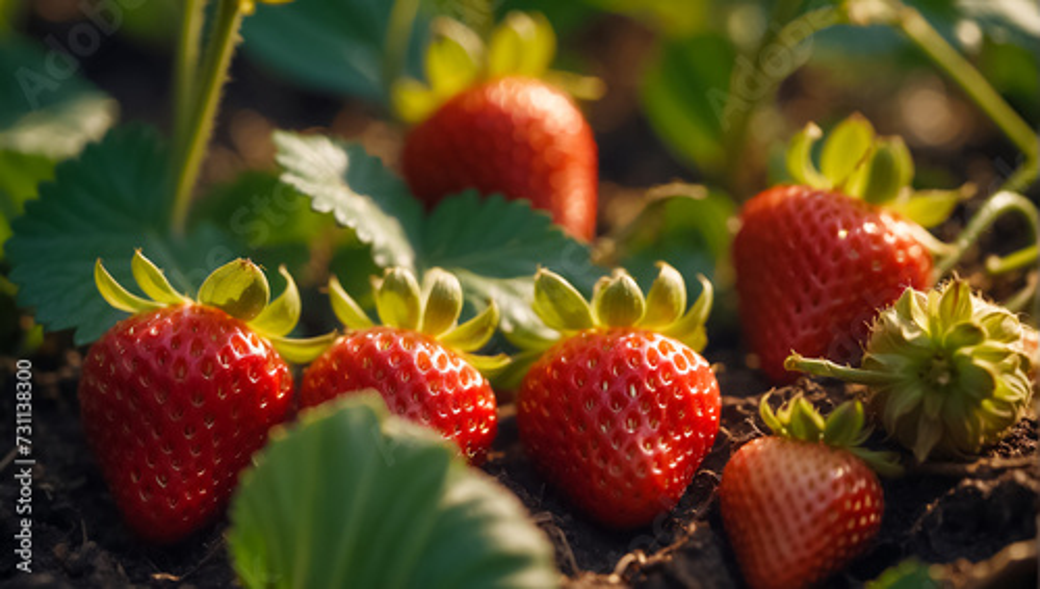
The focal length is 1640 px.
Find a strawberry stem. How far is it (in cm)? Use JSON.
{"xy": [835, 371], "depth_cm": 24.1}
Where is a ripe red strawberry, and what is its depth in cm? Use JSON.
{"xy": [182, 396], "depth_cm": 24.1}
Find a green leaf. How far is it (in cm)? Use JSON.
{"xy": [502, 252], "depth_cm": 27.9}
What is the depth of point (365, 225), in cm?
27.2
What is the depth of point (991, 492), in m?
0.237
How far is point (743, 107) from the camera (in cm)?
32.7
